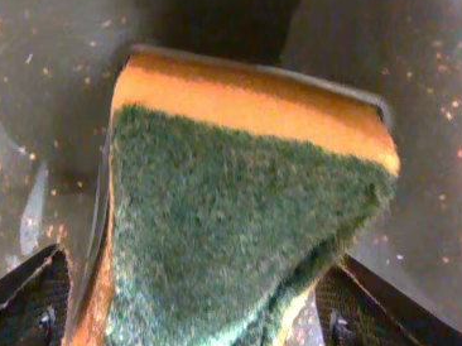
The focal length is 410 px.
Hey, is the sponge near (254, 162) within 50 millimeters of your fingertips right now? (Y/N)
Y
